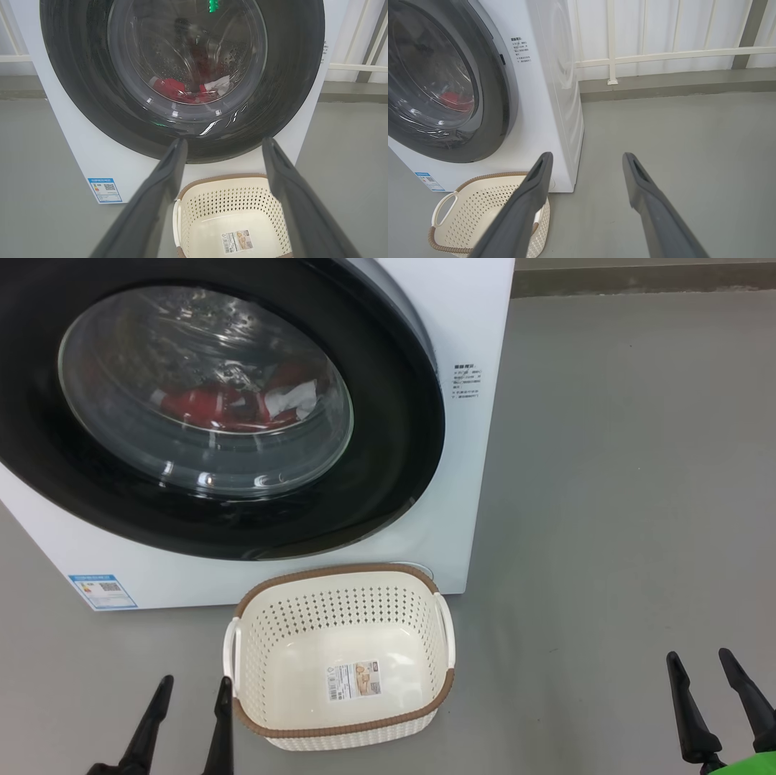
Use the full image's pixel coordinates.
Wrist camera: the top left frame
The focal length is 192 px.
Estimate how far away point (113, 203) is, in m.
0.58
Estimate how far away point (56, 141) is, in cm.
82.6
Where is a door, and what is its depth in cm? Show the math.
Position in the image: (291, 73)
Opposite edges: (54, 69), (318, 69)
Size in pixels = 318 − 54 = 264 px
Real size ≈ 45.9 cm
Depth = focal length × real size / size in pixels = 192 × 45.9 / 264 = 33.4 cm
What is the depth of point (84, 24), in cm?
29.4
